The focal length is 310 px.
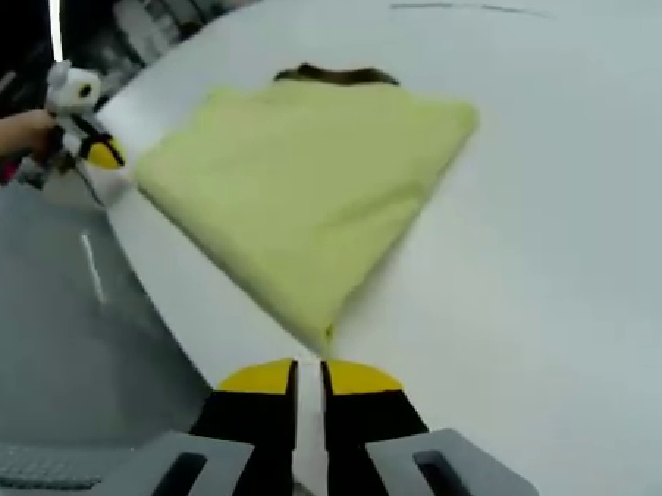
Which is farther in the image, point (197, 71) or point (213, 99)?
point (197, 71)

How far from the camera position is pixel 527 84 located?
0.206 metres

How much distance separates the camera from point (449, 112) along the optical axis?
7.96 inches

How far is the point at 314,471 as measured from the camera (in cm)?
11.9

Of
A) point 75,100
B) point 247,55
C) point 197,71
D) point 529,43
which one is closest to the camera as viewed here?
point 529,43

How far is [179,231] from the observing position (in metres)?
0.260

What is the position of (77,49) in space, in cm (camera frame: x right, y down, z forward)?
(-417.8, -324.2, 305.4)

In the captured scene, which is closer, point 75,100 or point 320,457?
point 320,457

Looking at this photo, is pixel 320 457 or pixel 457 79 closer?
pixel 320 457

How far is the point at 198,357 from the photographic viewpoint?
177 millimetres

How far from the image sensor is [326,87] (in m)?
0.277

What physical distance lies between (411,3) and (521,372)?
58.4 centimetres

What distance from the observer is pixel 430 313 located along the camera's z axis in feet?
0.475

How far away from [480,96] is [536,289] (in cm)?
17.3

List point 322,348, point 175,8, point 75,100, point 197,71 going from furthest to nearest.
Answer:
1. point 175,8
2. point 197,71
3. point 75,100
4. point 322,348

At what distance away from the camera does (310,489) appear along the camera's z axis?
11.4 centimetres

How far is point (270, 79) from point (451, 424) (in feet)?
1.465

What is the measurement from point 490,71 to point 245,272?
0.278 meters

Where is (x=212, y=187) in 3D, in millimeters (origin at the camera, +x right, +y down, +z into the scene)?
(-103, -52, 253)

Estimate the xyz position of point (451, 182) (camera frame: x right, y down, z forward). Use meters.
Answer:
(0.076, -0.040, 0.183)

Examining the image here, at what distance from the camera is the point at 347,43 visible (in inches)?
14.96

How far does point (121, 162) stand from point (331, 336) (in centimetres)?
37.6

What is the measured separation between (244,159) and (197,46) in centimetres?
116.2
